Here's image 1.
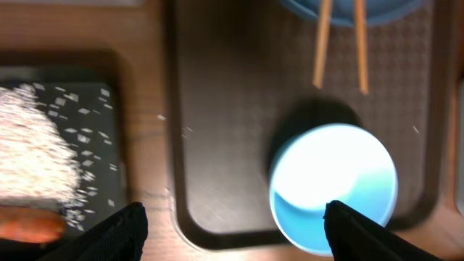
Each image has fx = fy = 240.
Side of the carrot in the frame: left.
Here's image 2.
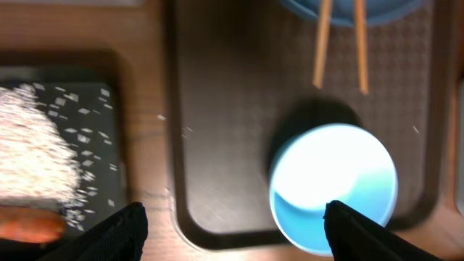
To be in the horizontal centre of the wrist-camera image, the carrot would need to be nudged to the right.
